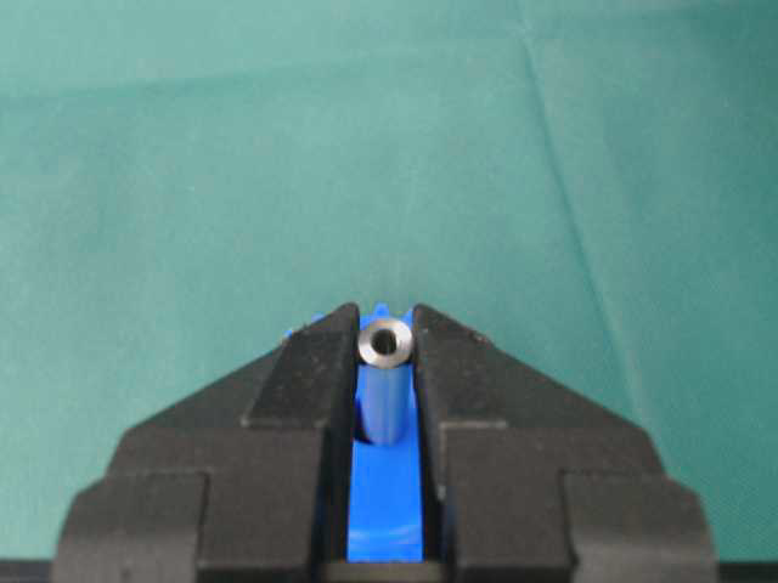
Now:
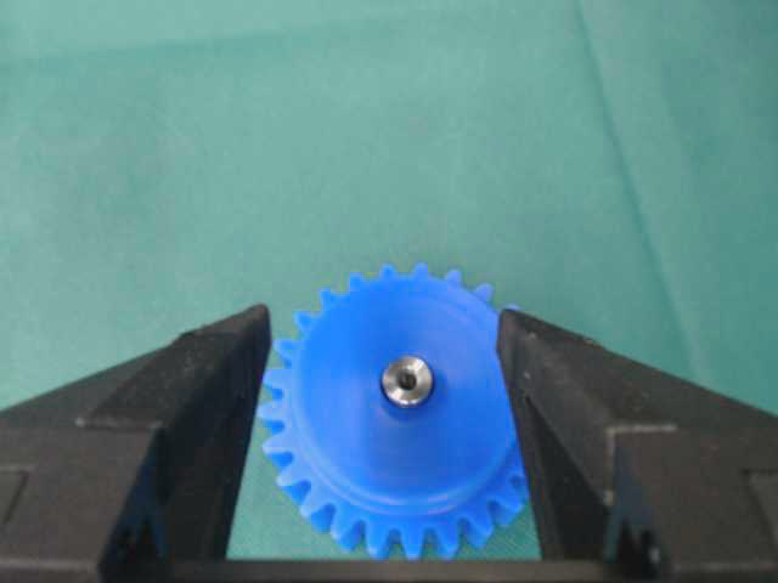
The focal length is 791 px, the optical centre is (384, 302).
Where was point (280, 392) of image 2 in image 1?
hidden
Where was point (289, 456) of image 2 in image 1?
hidden
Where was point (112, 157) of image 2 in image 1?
[82, 191]
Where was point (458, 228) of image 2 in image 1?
[412, 262]
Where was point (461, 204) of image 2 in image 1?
[415, 239]
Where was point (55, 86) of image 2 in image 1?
[28, 124]
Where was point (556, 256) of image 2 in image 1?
[503, 289]
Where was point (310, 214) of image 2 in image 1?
[272, 247]
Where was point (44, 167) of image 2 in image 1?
[16, 200]
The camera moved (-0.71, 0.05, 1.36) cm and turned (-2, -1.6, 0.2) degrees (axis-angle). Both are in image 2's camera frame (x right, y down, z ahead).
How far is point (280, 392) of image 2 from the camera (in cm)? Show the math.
Same point in image 1: hidden, so can't triangulate
Depth ≈ 21.2 cm
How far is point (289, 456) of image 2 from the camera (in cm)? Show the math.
Same point in image 1: hidden, so can't triangulate
Depth ≈ 20.4 cm
